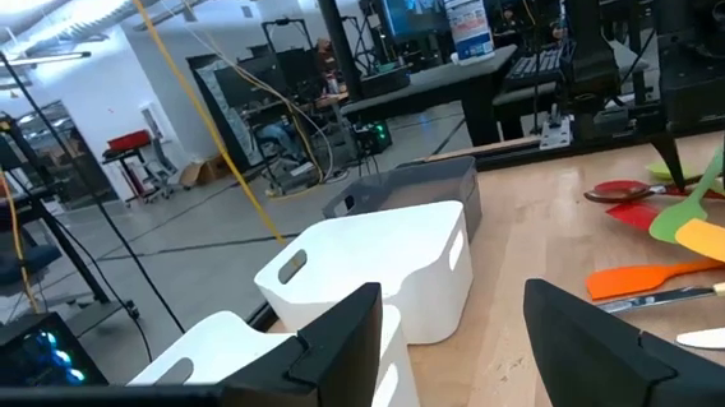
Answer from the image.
> How should I move, left or right, to get my gripper in line with the green spoon at 665,218?
(A) right (B) left
(A) right
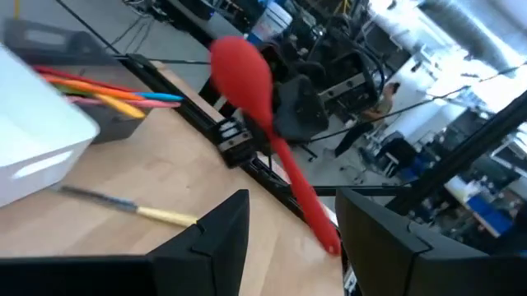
> How should I move, left or right, to get my gripper in line with the white bin at 48,131?
(A) left (B) right
(A) left
